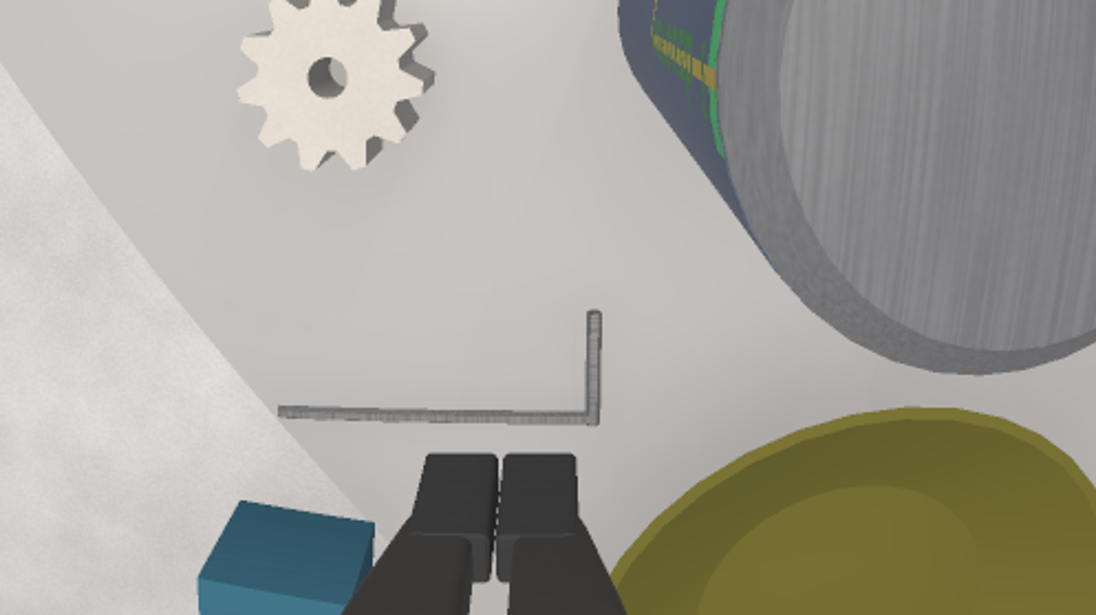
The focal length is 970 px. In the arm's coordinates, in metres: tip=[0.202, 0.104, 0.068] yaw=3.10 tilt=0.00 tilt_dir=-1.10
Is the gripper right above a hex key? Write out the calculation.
Hex key: at (479, 415)
Going straight down, the gripper lands at: (520, 294)
Offset right in the picture ≈ -0.010 m
Offset up in the picture ≈ -0.029 m
Picture right, in the arm's axes = (cos(yaw), sin(yaw)) = (cos(3.10), sin(3.10)) = (-0.999, 0.042)
Picture up, in the arm's axes = (-sin(yaw), cos(yaw)) = (-0.042, -0.999)
Move = offset right × picture right + offset up × picture up = -0.010 × (-0.999, 0.042) + (-0.029) × (-0.042, -0.999) = (0.011, 0.029) m
Goal = tip + move = (0.202, 0.104) + (0.011, 0.029) = (0.213, 0.133) m
Distance to move = √(0.011² + 0.029²) = 0.031 m
Lined up (within 0.02 m)? 0.031 ≥ 0.02, so no
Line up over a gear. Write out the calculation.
Gear: at (314, 87)
Going straight down, the gripper lands at: (520, 294)
Offset right in the picture ≈ -0.040 m
Offset up in the picture ≈ 0.049 m
Picture right, in the arm's axes = (cos(yaw), sin(yaw)) = (cos(3.10), sin(3.10)) = (-0.999, 0.042)
Picture up, in the arm's axes = (-sin(yaw), cos(yaw)) = (-0.042, -0.999)
Move = offset right × picture right + offset up × picture up = -0.040 × (-0.999, 0.042) + 0.049 × (-0.042, -0.999) = (0.038, -0.051) m
Goal = tip + move = (0.202, 0.104) + (0.038, -0.051) = (0.240, 0.053) m
Distance to move = √(0.038² + (-0.051)²) = 0.064 m
Lined up before the move (within 0.02 m)? 0.064 ≥ 0.02, so no
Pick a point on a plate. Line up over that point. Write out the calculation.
Plate: at (876, 583)
Going straight down, the gripper lands at: (520, 294)
Offset right in the picture ≈ 0.091 m
Offset up in the picture ≈ -0.081 m
Picture right, in the arm's axes = (cos(yaw), sin(yaw)) = (cos(3.10), sin(3.10)) = (-0.999, 0.042)
Picture up, in the arm's axes = (-sin(yaw), cos(yaw)) = (-0.042, -0.999)
Move = offset right × picture right + offset up × picture up = 0.091 × (-0.999, 0.042) + (-0.081) × (-0.042, -0.999) = (-0.088, 0.085) m
Goal = tip + move = (0.202, 0.104) + (-0.088, 0.085) = (0.114, 0.189) m
Distance to move = √((-0.088)² + 0.085²) = 0.122 m
Lined up before the move (within 0.02 m)? 0.122 ≥ 0.02, so no
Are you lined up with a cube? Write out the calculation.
Cube: at (276, 596)
Going straight down, the gripper lands at: (520, 294)
Offset right in the picture ≈ -0.055 m
Offset up in the picture ≈ -0.059 m
Picture right, in the arm's axes = (cos(yaw), sin(yaw)) = (cos(3.10), sin(3.10)) = (-0.999, 0.042)
Picture up, in the arm's axes = (-sin(yaw), cos(yaw)) = (-0.042, -0.999)
Move = offset right × picture right + offset up × picture up = -0.055 × (-0.999, 0.042) + (-0.059) × (-0.042, -0.999) = (0.057, 0.057) m
Goal = tip + move = (0.202, 0.104) + (0.057, 0.057) = (0.259, 0.161) m
Distance to move = √(0.057² + 0.057²) = 0.081 m
Lined up (within 0.02 m)? 0.081 ≥ 0.02, so no
